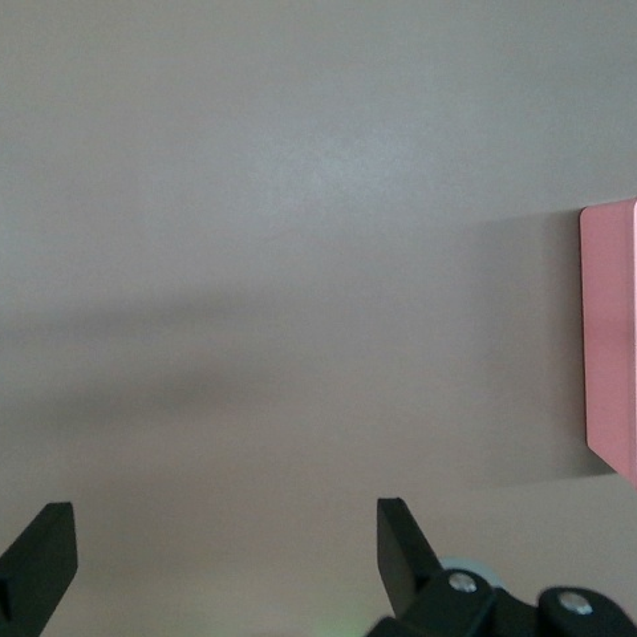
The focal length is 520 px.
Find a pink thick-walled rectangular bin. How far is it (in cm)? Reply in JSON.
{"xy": [632, 239], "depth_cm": 50.1}
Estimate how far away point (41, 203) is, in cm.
57.6
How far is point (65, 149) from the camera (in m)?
0.567
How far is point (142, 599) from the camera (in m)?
0.663
